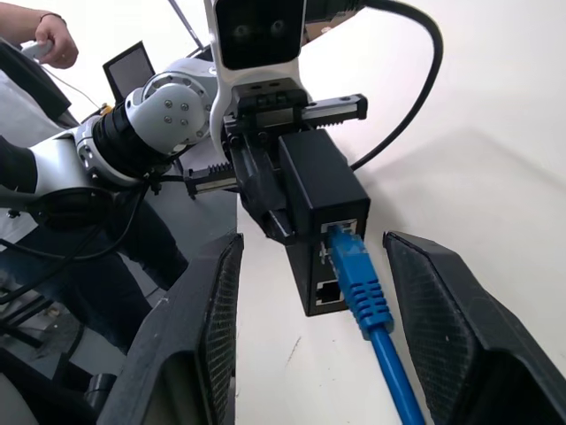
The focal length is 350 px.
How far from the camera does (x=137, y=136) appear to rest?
0.268m

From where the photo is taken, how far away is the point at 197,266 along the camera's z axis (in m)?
0.076

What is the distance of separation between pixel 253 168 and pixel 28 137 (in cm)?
77.7

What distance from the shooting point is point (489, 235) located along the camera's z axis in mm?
200

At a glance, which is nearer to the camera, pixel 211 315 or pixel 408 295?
pixel 211 315

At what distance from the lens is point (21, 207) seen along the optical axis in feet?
0.913

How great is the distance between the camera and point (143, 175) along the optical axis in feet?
0.982

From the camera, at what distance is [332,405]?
176 millimetres

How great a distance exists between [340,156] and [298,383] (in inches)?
5.18

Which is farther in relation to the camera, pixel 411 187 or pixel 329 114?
pixel 411 187

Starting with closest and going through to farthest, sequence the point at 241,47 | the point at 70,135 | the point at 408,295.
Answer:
the point at 408,295 → the point at 241,47 → the point at 70,135

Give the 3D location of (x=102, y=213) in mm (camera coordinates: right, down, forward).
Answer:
(-157, 1, 309)

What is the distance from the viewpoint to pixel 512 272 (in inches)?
7.05

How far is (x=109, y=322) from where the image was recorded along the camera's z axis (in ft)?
2.617

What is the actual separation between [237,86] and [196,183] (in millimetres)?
66

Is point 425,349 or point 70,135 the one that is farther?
point 70,135

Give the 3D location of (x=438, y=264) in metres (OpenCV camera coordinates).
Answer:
(0.034, 0.011, 0.075)

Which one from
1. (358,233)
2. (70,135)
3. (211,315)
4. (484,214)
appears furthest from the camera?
(70,135)

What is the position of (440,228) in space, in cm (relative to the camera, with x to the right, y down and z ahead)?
(10.2, 1.0, 21.8)

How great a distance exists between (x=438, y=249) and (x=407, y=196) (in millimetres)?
179

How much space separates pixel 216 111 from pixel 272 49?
0.044 metres

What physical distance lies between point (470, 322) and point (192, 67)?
24.7 cm

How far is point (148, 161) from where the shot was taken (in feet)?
0.939
